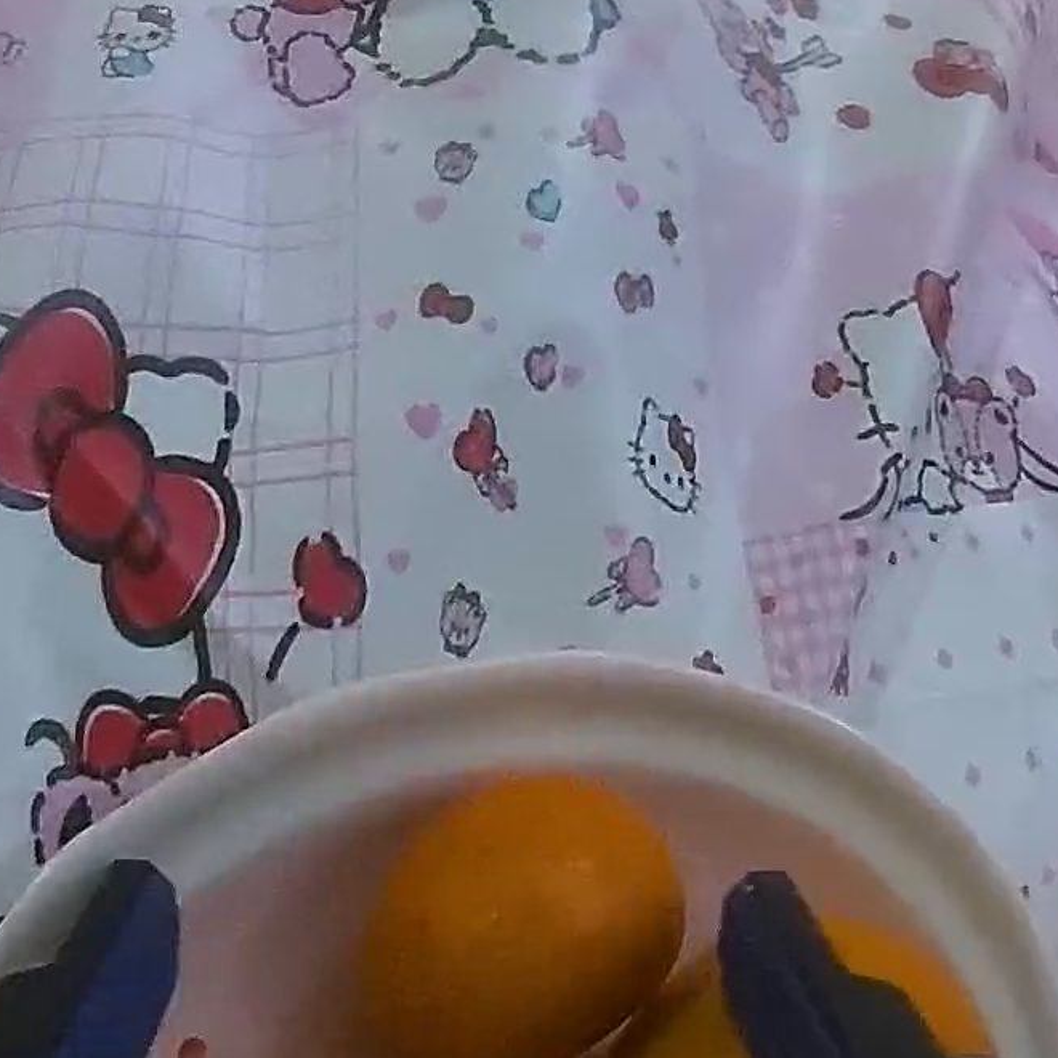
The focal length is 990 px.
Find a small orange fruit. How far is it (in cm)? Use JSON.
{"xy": [533, 916], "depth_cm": 11.4}
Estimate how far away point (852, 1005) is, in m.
0.083
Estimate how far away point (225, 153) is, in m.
0.165
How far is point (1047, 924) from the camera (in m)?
0.160
